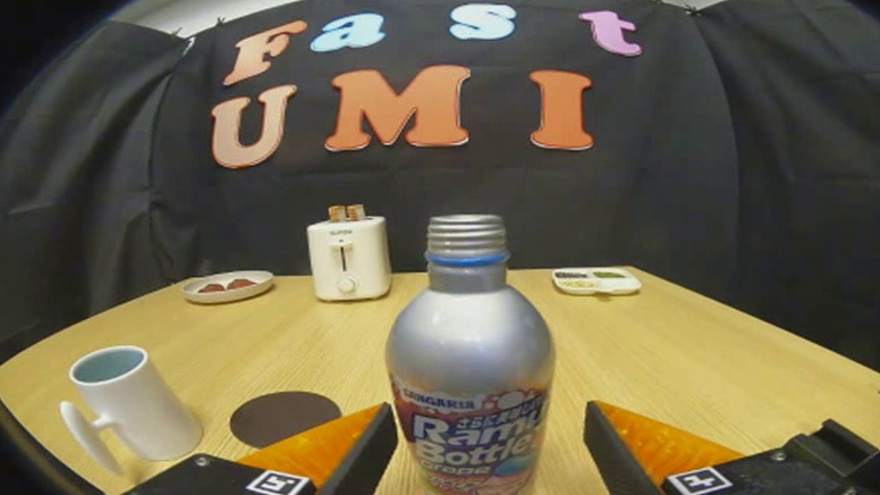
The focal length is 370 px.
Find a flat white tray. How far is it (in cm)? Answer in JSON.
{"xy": [595, 282], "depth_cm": 69.3}
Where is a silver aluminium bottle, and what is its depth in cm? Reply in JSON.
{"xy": [471, 370], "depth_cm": 12.5}
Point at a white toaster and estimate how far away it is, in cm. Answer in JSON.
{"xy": [348, 257], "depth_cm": 66.5}
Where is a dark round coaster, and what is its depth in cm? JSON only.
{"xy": [280, 416], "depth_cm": 26.5}
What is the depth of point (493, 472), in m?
0.147
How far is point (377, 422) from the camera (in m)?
0.129
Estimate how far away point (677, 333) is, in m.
0.447
